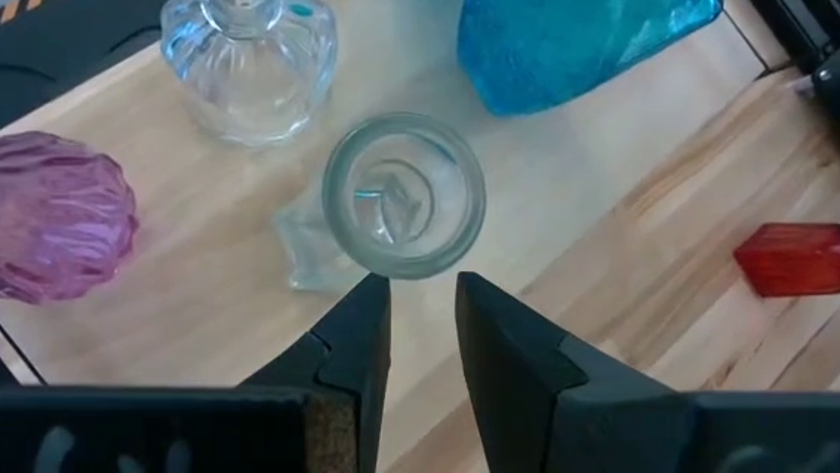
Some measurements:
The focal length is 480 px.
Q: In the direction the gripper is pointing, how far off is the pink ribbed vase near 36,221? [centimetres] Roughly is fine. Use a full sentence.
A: The remaining forward travel before the fingers are even with the pink ribbed vase near 36,221 is 4 centimetres.
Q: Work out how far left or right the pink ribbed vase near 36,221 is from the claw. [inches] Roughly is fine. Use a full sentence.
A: The lateral shift required before the jaws line up with the pink ribbed vase near 36,221 is 5 inches to the left.
